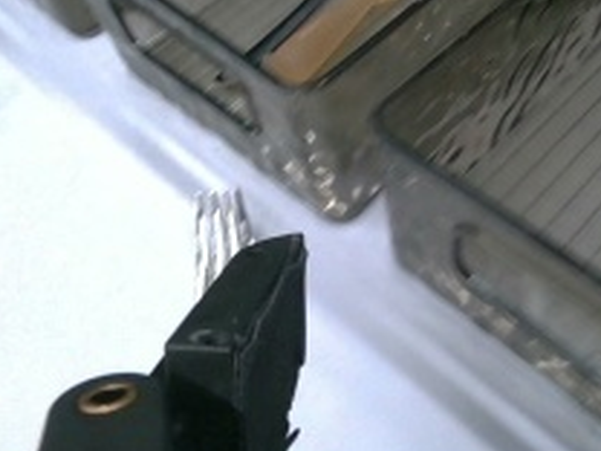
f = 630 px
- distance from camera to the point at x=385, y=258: 236 mm
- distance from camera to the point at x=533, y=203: 235 mm
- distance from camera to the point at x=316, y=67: 291 mm
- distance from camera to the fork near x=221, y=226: 258 mm
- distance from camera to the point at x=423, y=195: 174 mm
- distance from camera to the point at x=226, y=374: 71 mm
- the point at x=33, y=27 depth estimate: 353 mm
